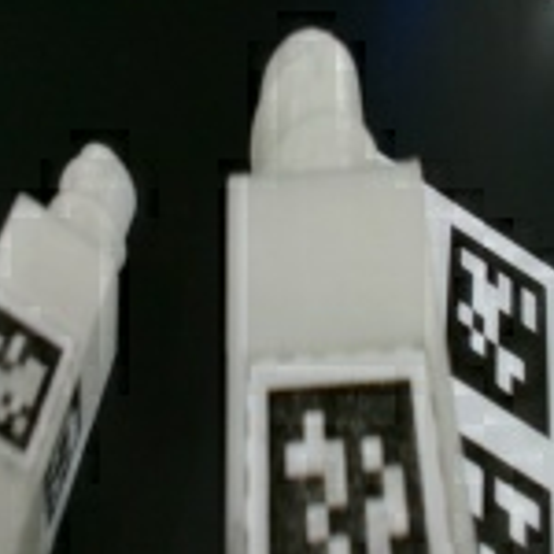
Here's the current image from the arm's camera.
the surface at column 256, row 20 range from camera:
11 in
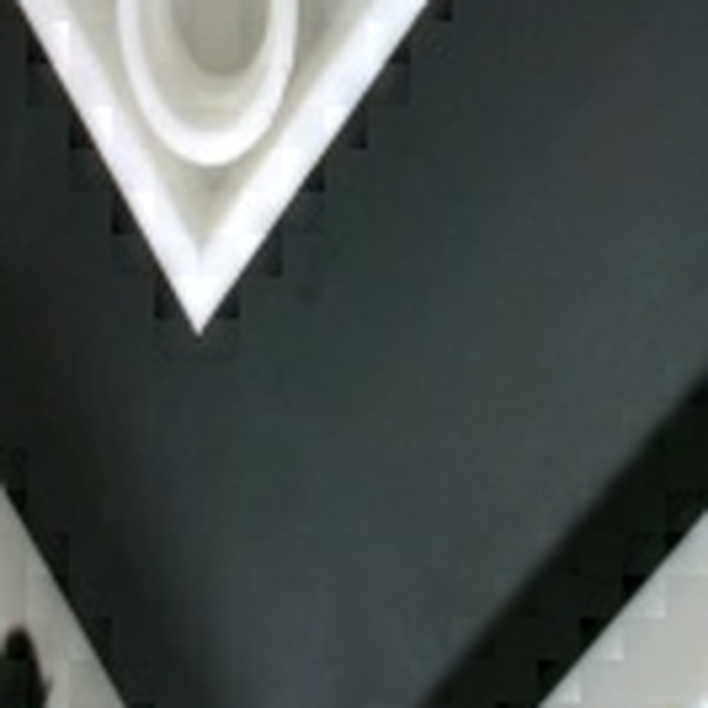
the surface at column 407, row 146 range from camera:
7 in
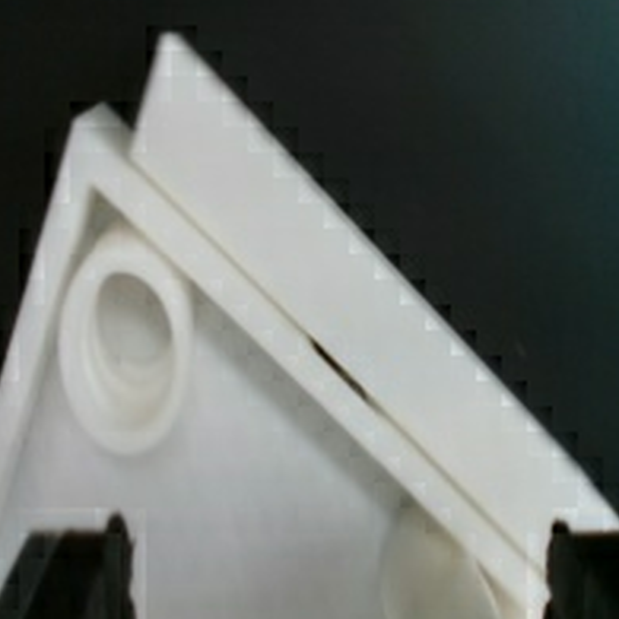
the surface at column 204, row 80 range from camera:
5 in
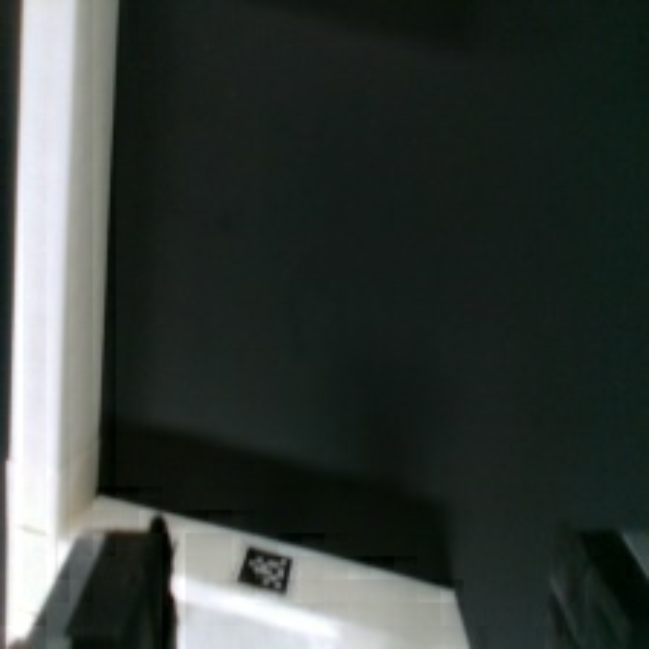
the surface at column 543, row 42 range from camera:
7 in
